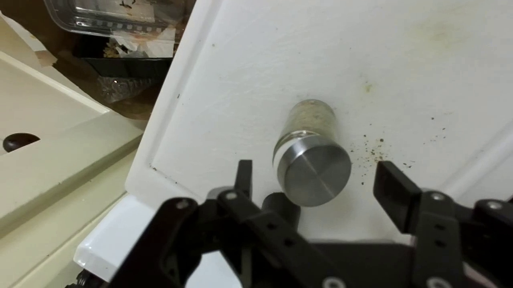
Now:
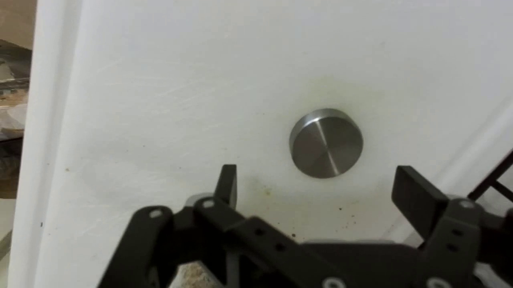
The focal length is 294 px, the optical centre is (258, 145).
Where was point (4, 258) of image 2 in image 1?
[115, 164]
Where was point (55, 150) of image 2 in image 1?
[210, 26]
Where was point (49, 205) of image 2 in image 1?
[191, 77]
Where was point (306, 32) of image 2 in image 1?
out of view
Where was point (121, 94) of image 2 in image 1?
out of view
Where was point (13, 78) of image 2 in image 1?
[155, 19]
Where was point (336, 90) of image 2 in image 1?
out of view
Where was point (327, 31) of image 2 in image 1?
out of view
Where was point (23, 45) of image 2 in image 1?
out of view
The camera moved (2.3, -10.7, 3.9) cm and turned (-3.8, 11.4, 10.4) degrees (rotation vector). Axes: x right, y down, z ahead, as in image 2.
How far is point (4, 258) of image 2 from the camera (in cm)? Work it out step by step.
In image 1: (115, 164)
Lens distortion: small
With the camera's turn undone = (115, 164) rotated by (3.8, -11.4, -10.4) degrees = (40, 180)
Disparity in y = 180 - 258 = -78 px
Pixels from centre = 180 - 145 = 35 px
Depth = (focal length * move down - pixels from centre * move ahead) / disparity = (294 * (-10.7) - 35 * 3.9) / (-78) = (-3145.8 - 136.5) / (-78) = -3282.3 / (-78) = 42.1 cm
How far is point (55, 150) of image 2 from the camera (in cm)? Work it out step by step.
In image 1: (210, 26)
Lens distortion: small
With the camera's turn undone = (210, 26) rotated by (3.8, -11.4, -10.4) degrees = (120, 12)
Disparity in y = 12 - 150 = -138 px
Pixels from centre = 12 - 145 = -133 px
Depth = (focal length * move down - pixels from centre * move ahead) / disparity = (294 * (-10.7) - (-133) * 3.9) / (-138) = (-3145.8 - (-518.7)) / (-138) = -2627.1 / (-138) = 19.0 cm
